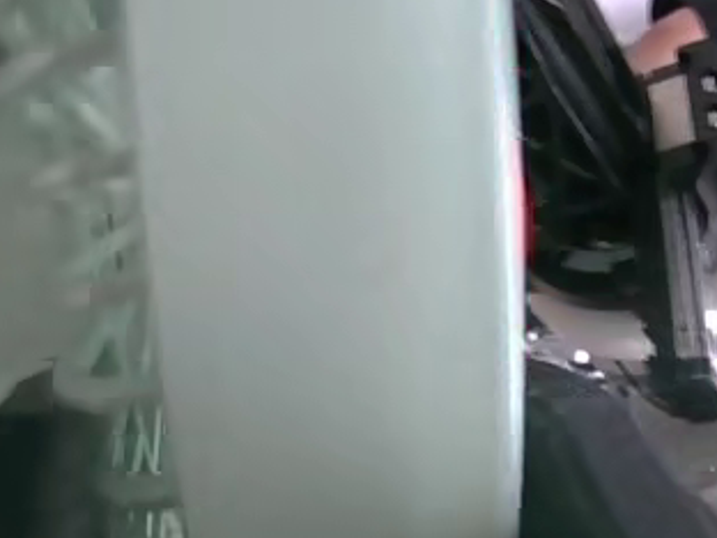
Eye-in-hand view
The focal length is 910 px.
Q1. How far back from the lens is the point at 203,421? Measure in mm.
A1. 61 mm

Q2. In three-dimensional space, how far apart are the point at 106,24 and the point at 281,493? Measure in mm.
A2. 35 mm

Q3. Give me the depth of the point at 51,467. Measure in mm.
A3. 65 mm

